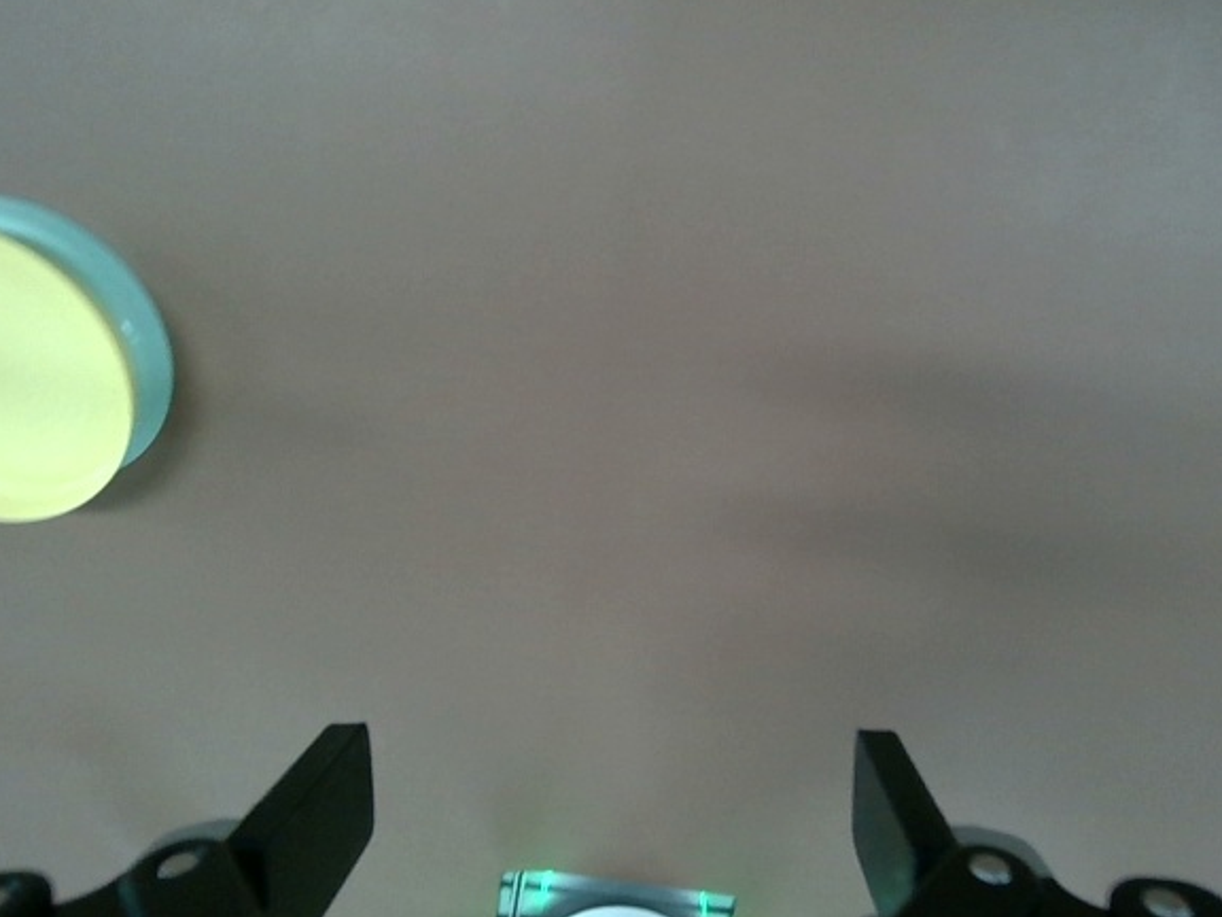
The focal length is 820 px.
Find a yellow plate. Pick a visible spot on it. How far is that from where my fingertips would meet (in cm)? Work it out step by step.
Where the fingertips would meet: pixel (621, 750), depth ≈ 16.4 cm
Yellow plate: pixel (60, 364), depth ≈ 49.0 cm
Ahead = object depth − fingertip depth = 49.0 − 16.4 = 32.6 cm
Right of the fingertips ≈ -36.0 cm
Down from the fingertips ≈ -11.2 cm
Straight-line distance = √(ahead² + right² + down²) = √(32.6² + (-36.0)² + (-11.2)²) = 49.8 cm
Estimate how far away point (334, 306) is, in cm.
51.0
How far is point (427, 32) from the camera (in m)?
0.457
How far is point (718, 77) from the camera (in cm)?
46.5
